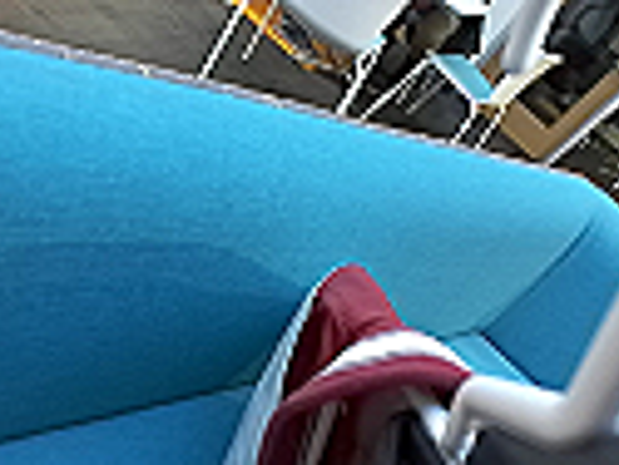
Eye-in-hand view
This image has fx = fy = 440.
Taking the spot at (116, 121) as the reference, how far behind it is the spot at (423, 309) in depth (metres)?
roughly 0.337 m
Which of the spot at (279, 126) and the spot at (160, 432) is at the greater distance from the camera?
the spot at (160, 432)
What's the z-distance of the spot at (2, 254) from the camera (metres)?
roughly 0.294 m
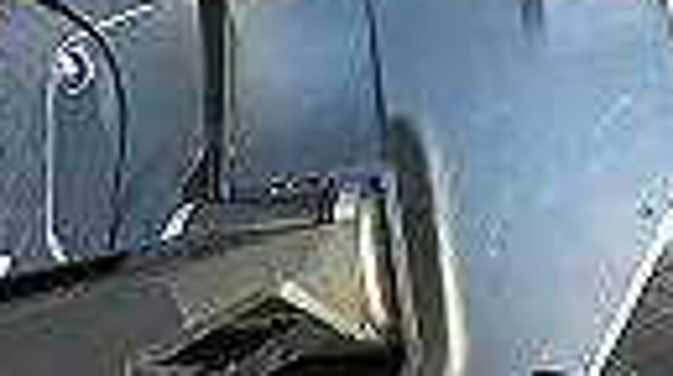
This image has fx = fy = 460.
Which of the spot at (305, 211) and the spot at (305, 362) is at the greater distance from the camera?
the spot at (305, 362)
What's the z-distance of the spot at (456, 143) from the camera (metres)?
roughly 0.389 m
